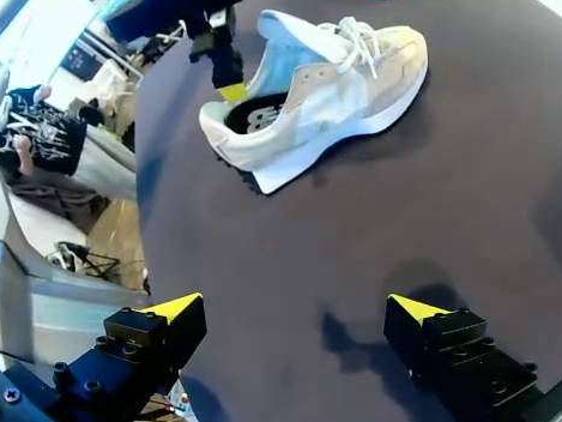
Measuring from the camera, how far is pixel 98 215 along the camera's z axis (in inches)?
95.54

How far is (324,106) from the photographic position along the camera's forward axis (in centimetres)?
22.1

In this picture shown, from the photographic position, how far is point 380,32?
207mm

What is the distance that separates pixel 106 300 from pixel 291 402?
581mm

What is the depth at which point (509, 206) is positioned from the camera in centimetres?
17.2

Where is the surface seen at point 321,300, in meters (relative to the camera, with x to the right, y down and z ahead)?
(0.041, 0.091, 0.244)

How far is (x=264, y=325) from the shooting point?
0.872 ft

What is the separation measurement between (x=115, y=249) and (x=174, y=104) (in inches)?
80.22

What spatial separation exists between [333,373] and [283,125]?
250mm

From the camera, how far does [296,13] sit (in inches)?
16.63

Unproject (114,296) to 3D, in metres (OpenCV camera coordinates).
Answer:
(-0.487, 0.248, 0.586)

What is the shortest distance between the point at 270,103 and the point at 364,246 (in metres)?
0.19

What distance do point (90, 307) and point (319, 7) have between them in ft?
2.82

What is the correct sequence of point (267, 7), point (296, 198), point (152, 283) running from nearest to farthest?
point (296, 198) → point (152, 283) → point (267, 7)

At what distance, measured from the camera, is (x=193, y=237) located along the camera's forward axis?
35.8 cm

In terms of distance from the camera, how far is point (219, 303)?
0.30 m

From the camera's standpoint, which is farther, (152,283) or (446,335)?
(152,283)

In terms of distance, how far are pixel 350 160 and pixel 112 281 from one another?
2404mm

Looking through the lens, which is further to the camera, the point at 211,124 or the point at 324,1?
the point at 324,1

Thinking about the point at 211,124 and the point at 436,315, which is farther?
the point at 211,124

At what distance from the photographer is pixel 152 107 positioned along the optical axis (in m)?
0.59

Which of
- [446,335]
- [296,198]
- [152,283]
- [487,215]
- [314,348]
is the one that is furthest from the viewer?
[152,283]

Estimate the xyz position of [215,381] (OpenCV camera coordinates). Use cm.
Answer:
(-9.2, 22.8, 27.3)
